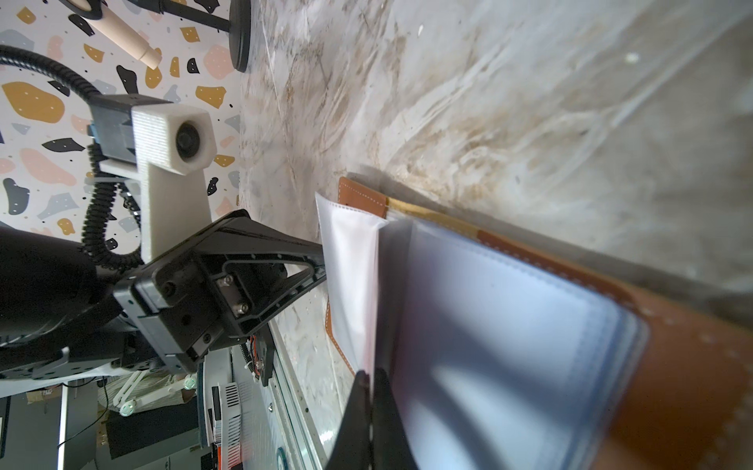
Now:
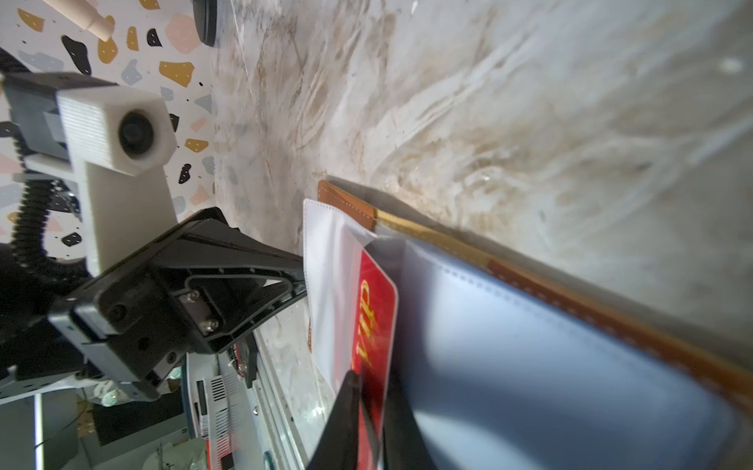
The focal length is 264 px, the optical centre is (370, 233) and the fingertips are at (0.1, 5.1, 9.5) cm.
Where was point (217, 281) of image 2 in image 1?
[248, 269]
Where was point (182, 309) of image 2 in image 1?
[219, 292]
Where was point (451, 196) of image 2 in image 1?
[449, 175]
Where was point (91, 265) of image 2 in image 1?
[145, 253]
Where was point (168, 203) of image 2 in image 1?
[206, 203]
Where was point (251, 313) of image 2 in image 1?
[276, 298]
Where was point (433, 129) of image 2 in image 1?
[435, 122]
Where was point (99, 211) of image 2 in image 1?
[154, 205]
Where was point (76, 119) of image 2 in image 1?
[145, 128]
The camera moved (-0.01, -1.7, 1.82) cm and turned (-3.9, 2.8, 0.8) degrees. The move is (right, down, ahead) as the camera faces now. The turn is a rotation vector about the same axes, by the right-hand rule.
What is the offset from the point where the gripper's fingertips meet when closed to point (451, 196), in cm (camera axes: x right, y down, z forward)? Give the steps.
Same point in image 1: (449, 175)
Lens distortion: small
Without the rotation = (449, 175) rotated by (3.9, -2.8, -0.8) degrees = (435, 156)
Shift in y = 156 - 196 = -40 px
Pixels from centre = 156 - 233 = -77 px
Depth = (focal length · move down - pixels from centre · move ahead) / shift = (264 · (-1.7) - (-77) · 1.82) / (-40) = (-448.8 - (-140.14)) / (-40) = -308.66 / (-40) = 7.7 cm
Right of the camera = (x - centre x) · depth / focal length = (451 - 370) · 7.7 / 264 = 2.4 cm
Down from the camera = (y - centre y) · depth / focal length = (196 - 233) · 7.7 / 264 = -1.1 cm
From the fingertips = (right, down, depth) - fingertips = (2.4, -1.1, 7.7) - (0.1, 5.1, 9.5) = (2.3, -6.2, -1.8) cm
If I closed now, would that point be between the fingertips? no
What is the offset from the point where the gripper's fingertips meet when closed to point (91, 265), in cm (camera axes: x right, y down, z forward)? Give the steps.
Same point in image 1: (145, 253)
Lens distortion: small
Without the rotation = (145, 253) rotated by (3.9, -2.8, -0.8) degrees = (123, 239)
Shift in x = 123 - 91 = 32 px
Pixels from centre = 123 - 370 = -247 px
Depth = (focal length · move right - pixels from centre · move ahead) / shift = (264 · (-0.01) - (-247) · 1.82) / 32 = (-2.64 - (-449.54)) / 32 = 446.9 / 32 = 14.0 cm
Right of the camera = (x - centre x) · depth / focal length = (91 - 370) · 14.0 / 264 = -14.8 cm
Down from the camera = (y - centre y) · depth / focal length = (265 - 233) · 14.0 / 264 = 1.7 cm
From the fingertips = (right, down, depth) - fingertips = (-14.8, 1.7, 14.0) - (0.1, 5.1, 9.5) = (-14.9, -3.4, 4.5) cm
If I closed now, would that point be between the fingertips? no
